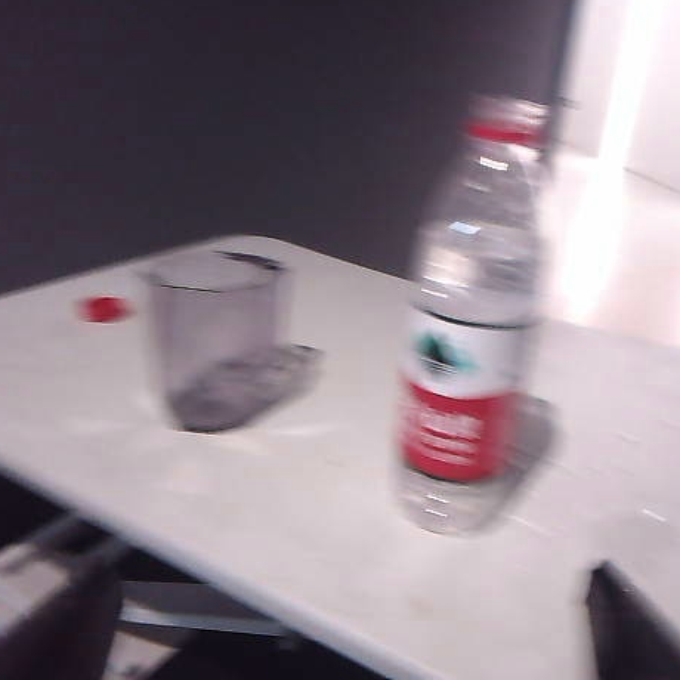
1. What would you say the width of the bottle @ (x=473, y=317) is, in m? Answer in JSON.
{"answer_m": 0.06}
